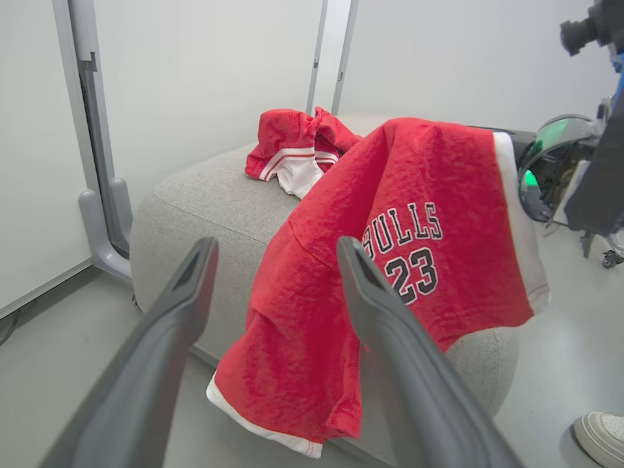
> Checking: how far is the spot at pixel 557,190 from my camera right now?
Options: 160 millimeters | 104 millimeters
160 millimeters
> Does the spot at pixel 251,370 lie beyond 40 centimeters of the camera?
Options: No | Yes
No
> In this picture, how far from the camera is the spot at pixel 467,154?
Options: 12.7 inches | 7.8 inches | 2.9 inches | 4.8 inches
7.8 inches
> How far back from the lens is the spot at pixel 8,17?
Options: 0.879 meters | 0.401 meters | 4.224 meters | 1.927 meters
0.401 meters
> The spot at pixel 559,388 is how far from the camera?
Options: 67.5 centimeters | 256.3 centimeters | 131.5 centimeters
67.5 centimeters
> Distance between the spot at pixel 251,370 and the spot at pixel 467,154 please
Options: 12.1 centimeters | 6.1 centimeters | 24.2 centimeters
24.2 centimeters
